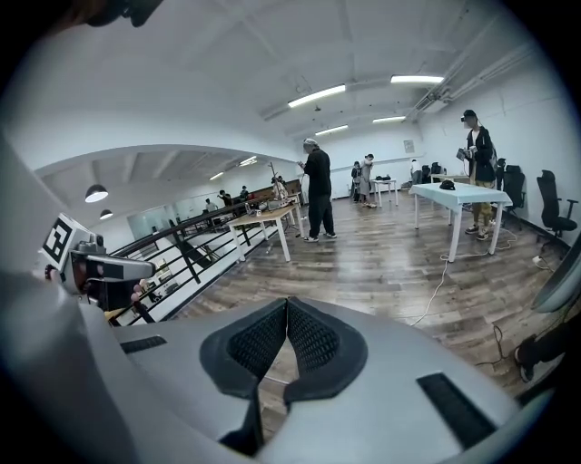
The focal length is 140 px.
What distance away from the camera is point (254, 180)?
6.68 metres

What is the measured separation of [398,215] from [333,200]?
4053 millimetres

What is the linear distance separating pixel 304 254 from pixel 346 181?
561.0 cm

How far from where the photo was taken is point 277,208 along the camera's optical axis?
2.30 m

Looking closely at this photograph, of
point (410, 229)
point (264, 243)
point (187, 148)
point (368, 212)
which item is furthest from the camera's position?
point (368, 212)

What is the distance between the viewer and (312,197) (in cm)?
227.6

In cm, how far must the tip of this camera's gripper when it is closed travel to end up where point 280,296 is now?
145.2

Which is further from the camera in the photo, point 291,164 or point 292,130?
point 291,164

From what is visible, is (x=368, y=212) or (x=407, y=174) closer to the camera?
(x=368, y=212)

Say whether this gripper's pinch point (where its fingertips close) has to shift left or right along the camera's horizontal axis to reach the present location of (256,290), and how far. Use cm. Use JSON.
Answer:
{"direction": "left", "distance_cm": 37.2}

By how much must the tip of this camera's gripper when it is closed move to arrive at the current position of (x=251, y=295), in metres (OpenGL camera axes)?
(-0.420, -0.726, -1.380)

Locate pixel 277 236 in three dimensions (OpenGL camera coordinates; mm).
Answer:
(-255, -187, -3384)

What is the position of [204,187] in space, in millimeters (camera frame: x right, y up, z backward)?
(-4246, 2176, -6265)

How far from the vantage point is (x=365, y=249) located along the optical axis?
6.051 feet

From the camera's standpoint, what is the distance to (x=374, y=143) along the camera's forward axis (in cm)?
497.2

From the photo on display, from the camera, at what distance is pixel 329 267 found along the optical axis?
1679mm

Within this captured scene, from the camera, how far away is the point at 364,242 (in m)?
2.04

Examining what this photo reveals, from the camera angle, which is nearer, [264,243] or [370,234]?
[370,234]

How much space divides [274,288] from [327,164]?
2.04 m

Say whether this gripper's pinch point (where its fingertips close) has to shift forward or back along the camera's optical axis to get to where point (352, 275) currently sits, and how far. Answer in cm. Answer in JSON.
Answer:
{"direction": "forward", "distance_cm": 131.8}

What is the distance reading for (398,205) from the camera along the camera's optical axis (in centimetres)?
345.8

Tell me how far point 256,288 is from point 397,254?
6.147 ft

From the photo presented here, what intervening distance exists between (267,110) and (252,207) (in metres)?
3.54

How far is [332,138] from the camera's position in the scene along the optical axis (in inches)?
223.28

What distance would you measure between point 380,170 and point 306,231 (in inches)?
207.64

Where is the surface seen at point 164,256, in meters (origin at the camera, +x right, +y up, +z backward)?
(-2.328, -0.523, -2.067)

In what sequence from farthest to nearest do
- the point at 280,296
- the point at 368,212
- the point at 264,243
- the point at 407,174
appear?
the point at 407,174, the point at 368,212, the point at 264,243, the point at 280,296
